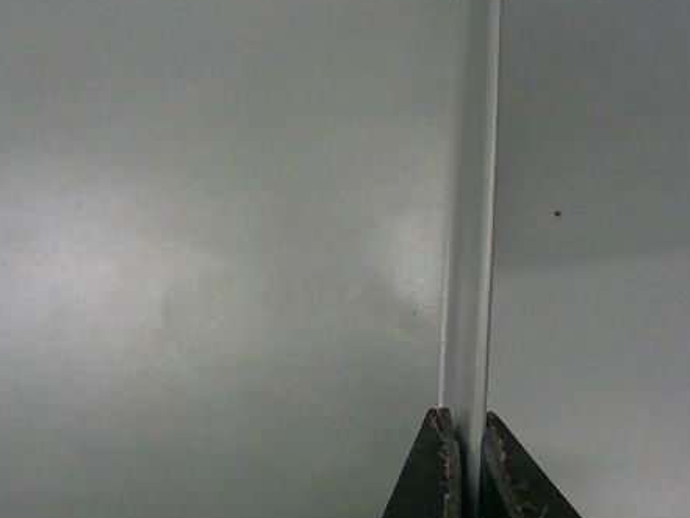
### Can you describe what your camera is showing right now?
I see plain, pale grey surfaces with soft patches of reflected light and a couple of tiny dark specks. A thin, light-coloured ridge or edge runs from the top of the view down to my two dark gripper fingers, which sit on either side of it at the bottom.

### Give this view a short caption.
Gripper fingers at a thin pale edge

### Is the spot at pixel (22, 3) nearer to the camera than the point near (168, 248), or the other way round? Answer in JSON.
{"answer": "point near (168, 248)"}

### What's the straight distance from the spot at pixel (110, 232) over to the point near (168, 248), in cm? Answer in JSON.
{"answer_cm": 1.5}

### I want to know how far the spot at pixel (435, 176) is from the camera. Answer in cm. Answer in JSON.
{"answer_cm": 11.8}

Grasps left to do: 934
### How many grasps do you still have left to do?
934 grasps

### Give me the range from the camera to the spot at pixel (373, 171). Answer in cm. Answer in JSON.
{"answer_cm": 12.3}

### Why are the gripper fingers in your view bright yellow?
They aren't yellow; the fingers I can see are dark, nearly black, with worn edges.

